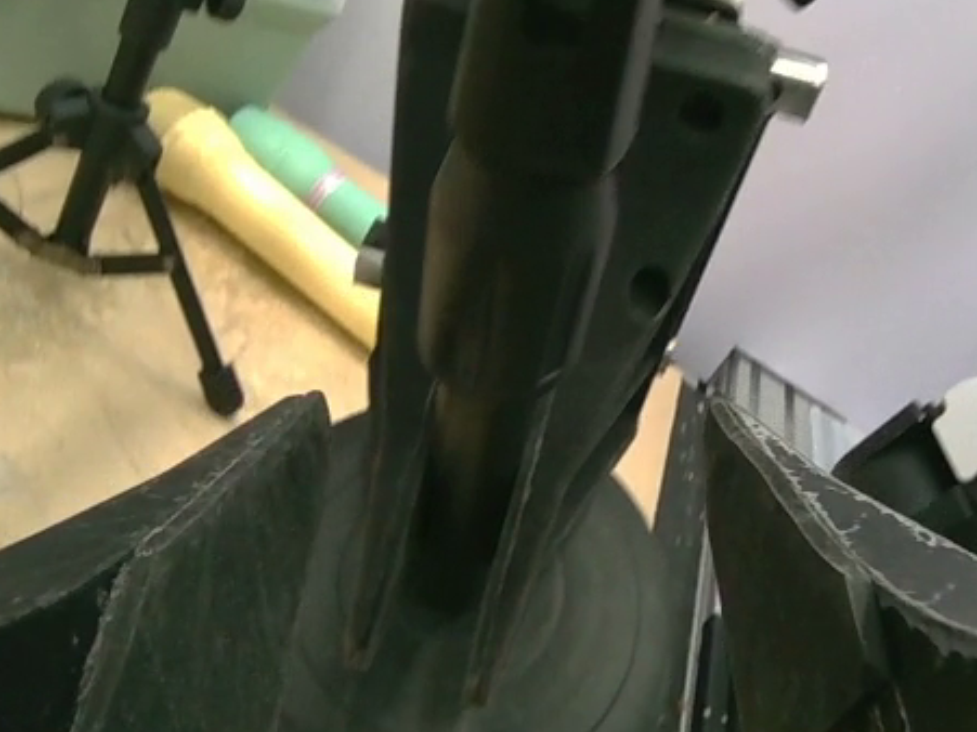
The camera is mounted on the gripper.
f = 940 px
1. Which side of the gripper, left or right, faces toward the cream microphone in the camera image?
[a] right [b] left
b
2. Viewed in portrait after an anticlockwise quarter-turn, does the cream microphone lie toward the top or bottom?
[a] top [b] bottom
b
